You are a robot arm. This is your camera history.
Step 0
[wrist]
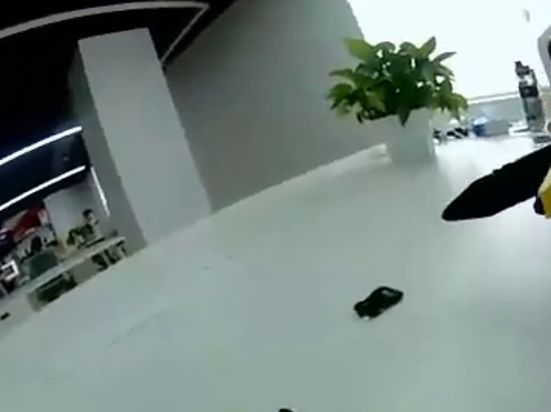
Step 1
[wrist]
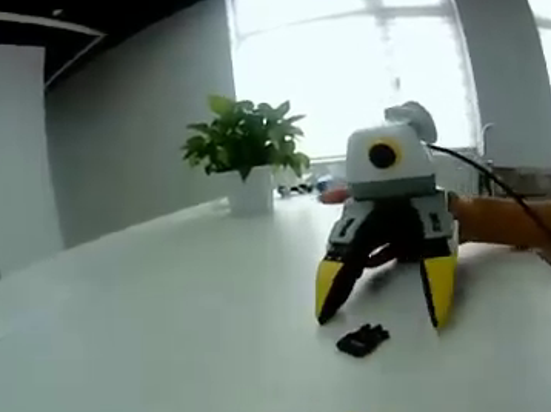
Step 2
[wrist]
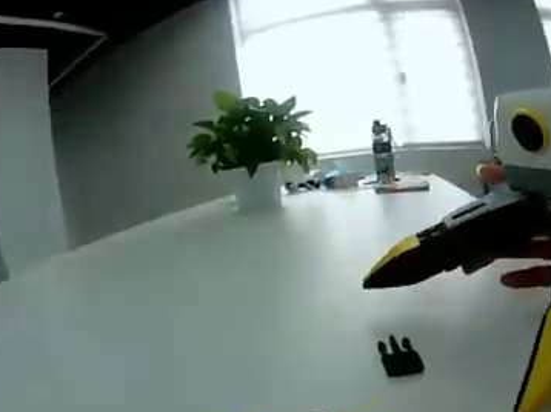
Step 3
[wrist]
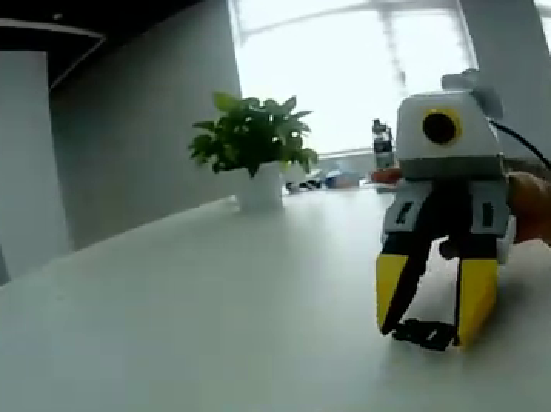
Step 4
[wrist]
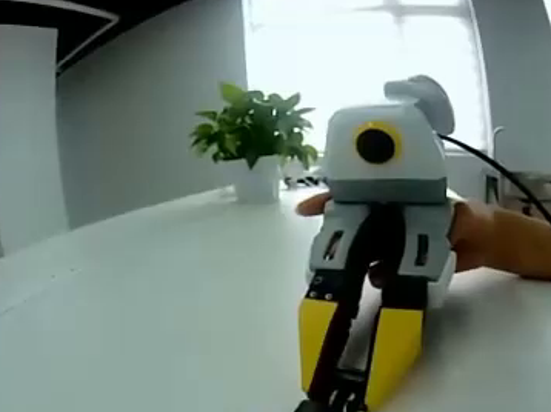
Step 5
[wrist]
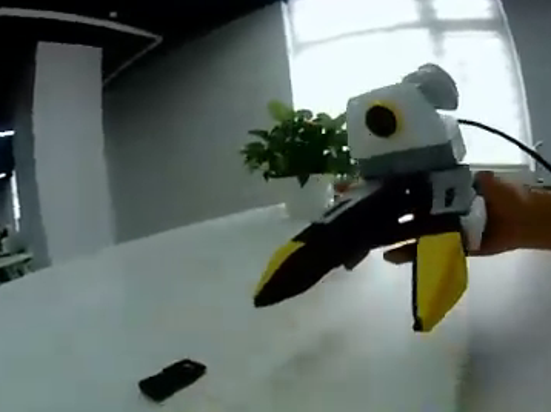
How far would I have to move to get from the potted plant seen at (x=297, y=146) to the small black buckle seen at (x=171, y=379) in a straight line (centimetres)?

83.3cm

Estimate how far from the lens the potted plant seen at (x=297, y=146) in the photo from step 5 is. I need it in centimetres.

94.1cm

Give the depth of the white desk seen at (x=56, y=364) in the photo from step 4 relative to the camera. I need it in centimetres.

16.5cm

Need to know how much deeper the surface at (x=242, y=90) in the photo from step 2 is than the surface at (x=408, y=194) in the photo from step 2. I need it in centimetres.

150.2cm

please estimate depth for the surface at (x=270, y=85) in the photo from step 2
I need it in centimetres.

235.3cm

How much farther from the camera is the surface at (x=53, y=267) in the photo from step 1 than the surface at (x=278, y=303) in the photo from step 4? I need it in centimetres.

37.8cm

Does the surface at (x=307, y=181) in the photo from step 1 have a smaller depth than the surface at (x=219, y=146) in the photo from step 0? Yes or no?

yes

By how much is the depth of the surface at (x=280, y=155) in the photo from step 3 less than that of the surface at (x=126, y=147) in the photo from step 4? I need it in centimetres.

171.2cm

